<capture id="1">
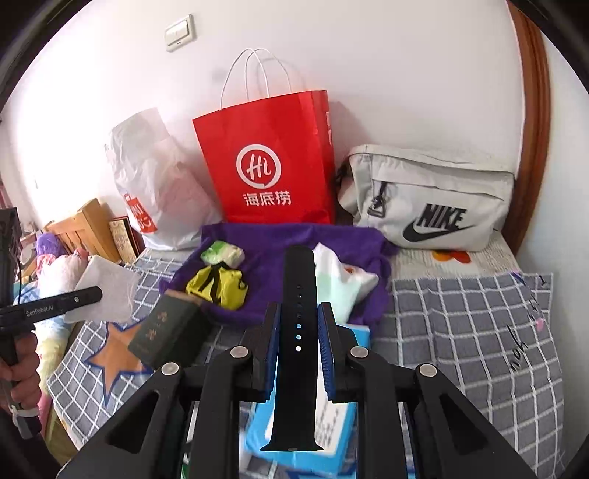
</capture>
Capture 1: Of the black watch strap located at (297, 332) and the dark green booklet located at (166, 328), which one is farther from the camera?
The dark green booklet

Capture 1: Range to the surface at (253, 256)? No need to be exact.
Approximately 42 centimeters

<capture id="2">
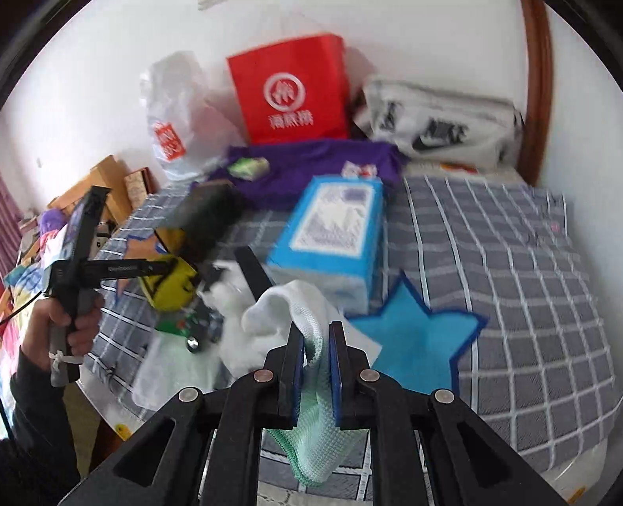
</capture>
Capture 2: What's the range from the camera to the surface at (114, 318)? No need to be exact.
Approximately 26 centimeters

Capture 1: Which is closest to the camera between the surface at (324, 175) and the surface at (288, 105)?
The surface at (288, 105)

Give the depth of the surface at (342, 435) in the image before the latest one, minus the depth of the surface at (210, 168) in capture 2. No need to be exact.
-38 centimeters

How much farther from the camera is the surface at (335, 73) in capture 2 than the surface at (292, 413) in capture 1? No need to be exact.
30 centimeters

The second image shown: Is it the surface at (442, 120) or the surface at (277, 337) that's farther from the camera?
The surface at (442, 120)

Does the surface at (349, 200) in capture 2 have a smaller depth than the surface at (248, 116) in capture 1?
Yes

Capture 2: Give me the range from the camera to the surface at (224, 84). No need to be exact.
Approximately 52 centimeters

